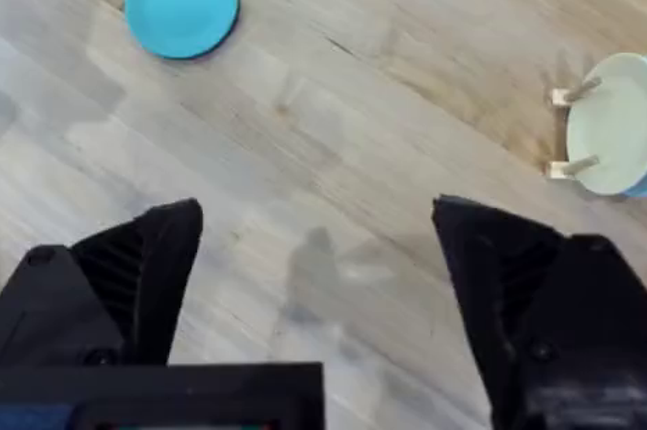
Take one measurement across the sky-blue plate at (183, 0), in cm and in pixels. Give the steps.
Real size ≈ 11.5 cm
Opposite edges: (125, 3), (238, 3)
Size in pixels = 238 - 125 = 113 px
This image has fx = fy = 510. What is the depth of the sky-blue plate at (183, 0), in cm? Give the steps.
Depth = focal length * real size / size in pixels = 510 * 11.5 / 113 = 51.9 cm
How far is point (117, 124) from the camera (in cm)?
50.8
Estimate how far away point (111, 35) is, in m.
0.518
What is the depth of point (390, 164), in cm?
48.5
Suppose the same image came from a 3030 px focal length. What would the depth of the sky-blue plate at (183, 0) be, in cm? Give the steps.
Depth = focal length * real size / size in pixels = 3030 * 11.5 / 113 = 308.4 cm
